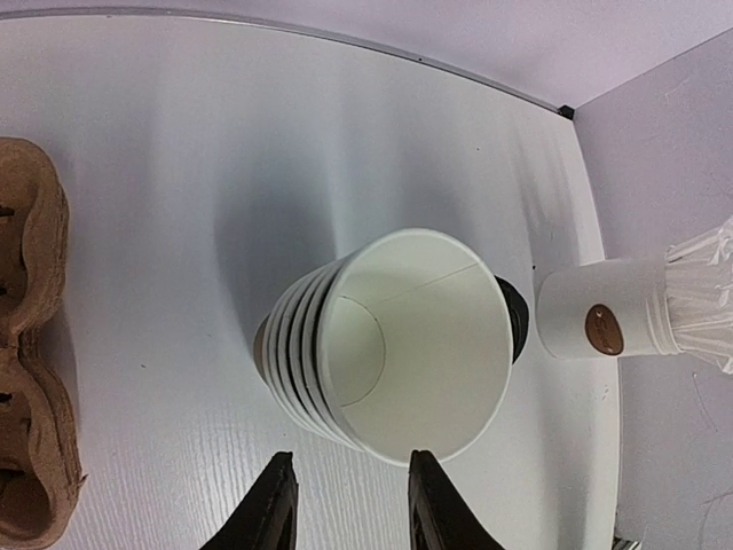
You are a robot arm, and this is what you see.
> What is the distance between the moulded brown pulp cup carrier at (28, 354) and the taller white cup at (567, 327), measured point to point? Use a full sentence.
The direct distance between the moulded brown pulp cup carrier at (28, 354) and the taller white cup at (567, 327) works out to 17.3 inches.
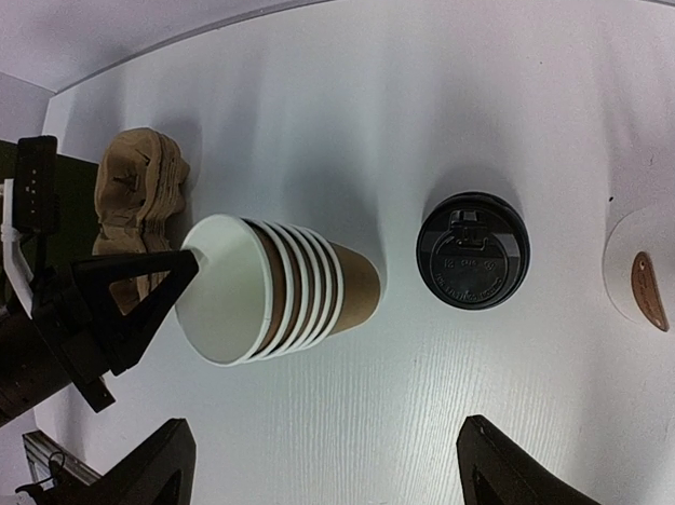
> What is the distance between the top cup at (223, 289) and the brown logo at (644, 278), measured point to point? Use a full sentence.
The direct distance between the top cup at (223, 289) and the brown logo at (644, 278) works out to 11.2 inches.
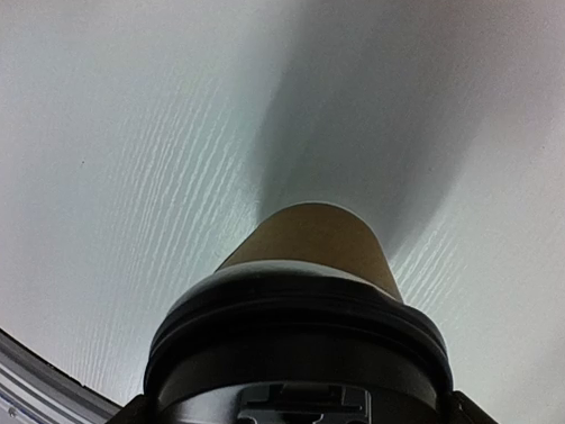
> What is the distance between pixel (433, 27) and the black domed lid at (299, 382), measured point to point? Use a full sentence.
The direct distance between pixel (433, 27) and the black domed lid at (299, 382) works out to 5.9 inches.
